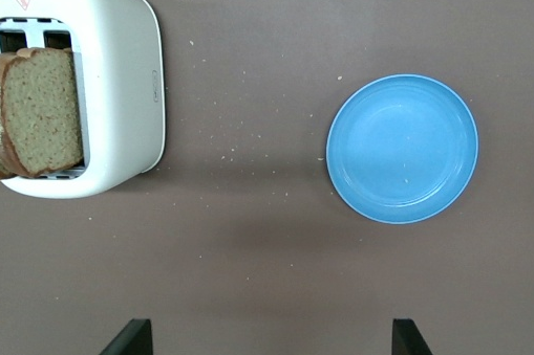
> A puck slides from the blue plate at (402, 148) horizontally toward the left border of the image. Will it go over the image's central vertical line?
yes
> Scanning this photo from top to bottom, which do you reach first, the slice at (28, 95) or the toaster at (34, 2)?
the toaster
